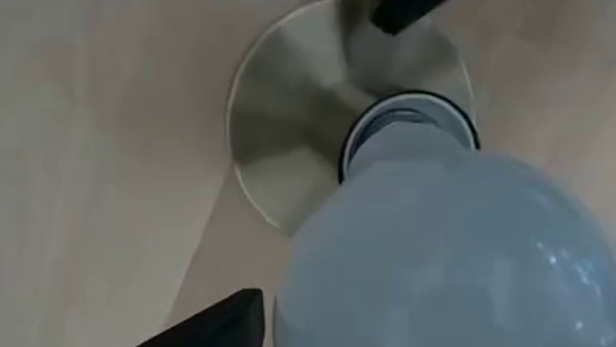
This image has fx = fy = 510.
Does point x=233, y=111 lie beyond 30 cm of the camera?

no

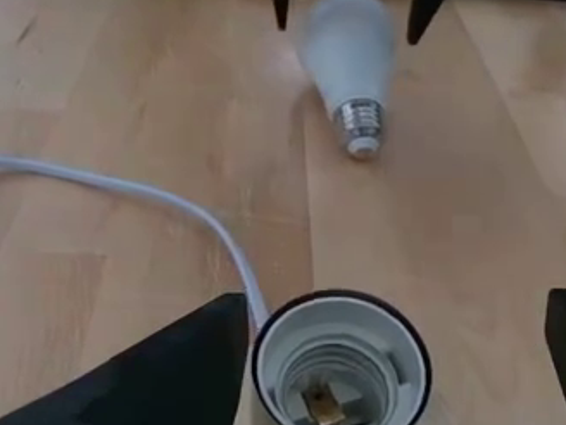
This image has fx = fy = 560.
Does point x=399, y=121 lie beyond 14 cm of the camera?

yes

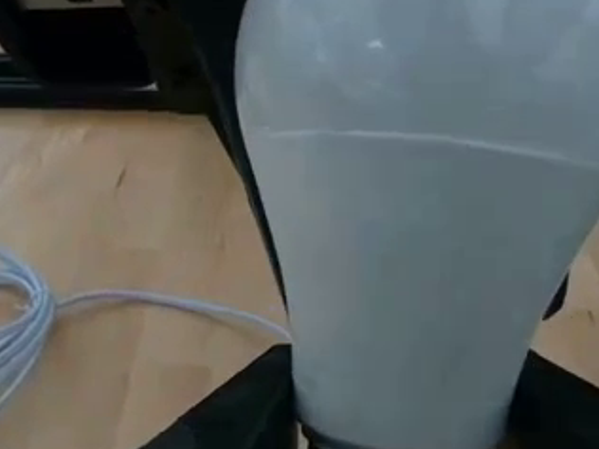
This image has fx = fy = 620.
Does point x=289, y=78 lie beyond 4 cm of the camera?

yes

